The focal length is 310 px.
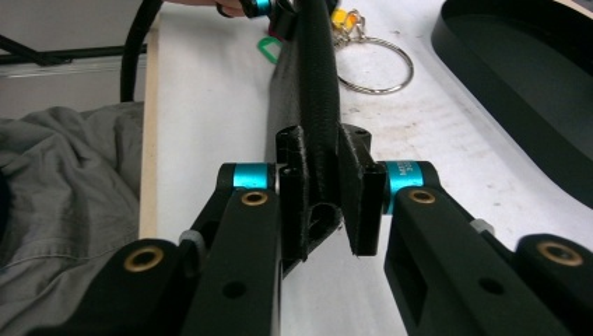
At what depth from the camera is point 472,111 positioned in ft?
0.870

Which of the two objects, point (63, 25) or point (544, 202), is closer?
point (544, 202)

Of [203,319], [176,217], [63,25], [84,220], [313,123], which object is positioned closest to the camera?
[203,319]

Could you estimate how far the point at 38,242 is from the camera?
10.45 inches

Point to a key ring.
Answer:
(371, 66)

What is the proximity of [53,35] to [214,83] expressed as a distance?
1713 millimetres

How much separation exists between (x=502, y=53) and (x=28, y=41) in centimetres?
191.8

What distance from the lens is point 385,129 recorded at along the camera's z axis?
0.248 metres

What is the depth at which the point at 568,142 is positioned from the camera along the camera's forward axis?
204 mm

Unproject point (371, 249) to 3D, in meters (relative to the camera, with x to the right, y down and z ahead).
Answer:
(0.022, 0.025, 0.091)

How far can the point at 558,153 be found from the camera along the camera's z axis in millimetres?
212

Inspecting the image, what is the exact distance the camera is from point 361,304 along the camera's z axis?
0.546ft

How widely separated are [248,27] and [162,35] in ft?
0.301

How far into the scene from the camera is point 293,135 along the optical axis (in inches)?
4.05

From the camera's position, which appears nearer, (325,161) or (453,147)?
(325,161)

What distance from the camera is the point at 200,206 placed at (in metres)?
0.201

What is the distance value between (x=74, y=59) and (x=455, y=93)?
1.653m

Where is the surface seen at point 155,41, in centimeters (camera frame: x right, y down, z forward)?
(-15.1, -13.6, 32.5)
